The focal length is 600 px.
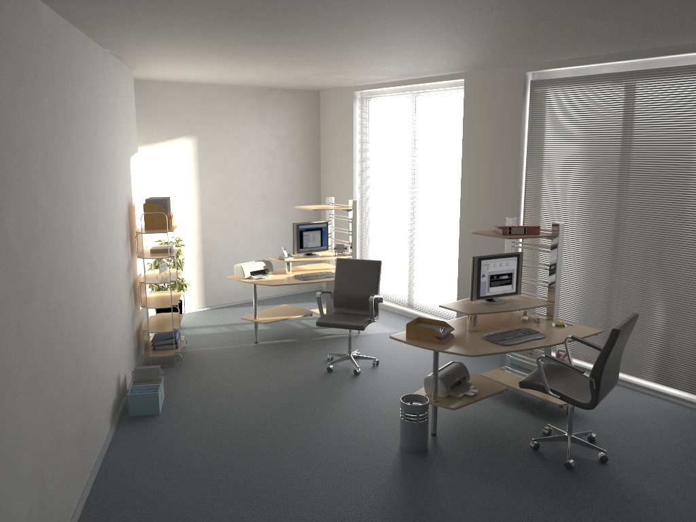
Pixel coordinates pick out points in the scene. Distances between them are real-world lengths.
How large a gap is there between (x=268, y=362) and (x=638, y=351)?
141 inches

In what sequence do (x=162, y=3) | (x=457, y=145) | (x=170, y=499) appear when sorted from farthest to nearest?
(x=457, y=145), (x=170, y=499), (x=162, y=3)

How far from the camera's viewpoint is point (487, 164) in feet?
21.6

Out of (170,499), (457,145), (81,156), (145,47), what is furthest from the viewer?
(457,145)

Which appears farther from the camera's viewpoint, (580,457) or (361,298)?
(361,298)

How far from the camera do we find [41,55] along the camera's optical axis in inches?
131

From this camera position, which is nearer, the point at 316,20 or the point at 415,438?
the point at 316,20

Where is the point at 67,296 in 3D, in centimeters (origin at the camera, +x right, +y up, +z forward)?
(-171, -22, 367)

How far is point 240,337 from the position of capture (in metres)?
7.04

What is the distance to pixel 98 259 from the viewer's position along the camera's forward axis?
4.51 metres

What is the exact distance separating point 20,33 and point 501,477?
3867mm

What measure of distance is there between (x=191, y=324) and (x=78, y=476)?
12.6ft

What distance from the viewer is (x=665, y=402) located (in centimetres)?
524

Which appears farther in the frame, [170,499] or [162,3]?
[170,499]

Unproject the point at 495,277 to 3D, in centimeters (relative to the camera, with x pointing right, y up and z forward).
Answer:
(124, -14, 504)

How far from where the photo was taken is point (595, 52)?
5233mm

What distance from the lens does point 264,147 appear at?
8.45 meters

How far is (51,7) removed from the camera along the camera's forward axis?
3511 millimetres

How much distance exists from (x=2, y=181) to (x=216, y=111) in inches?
216

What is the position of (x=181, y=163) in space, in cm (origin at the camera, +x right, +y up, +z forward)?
(-214, 126, 776)

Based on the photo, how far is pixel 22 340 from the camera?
2.88 metres

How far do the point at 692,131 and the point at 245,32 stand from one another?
3674mm

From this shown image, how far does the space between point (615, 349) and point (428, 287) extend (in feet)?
12.2
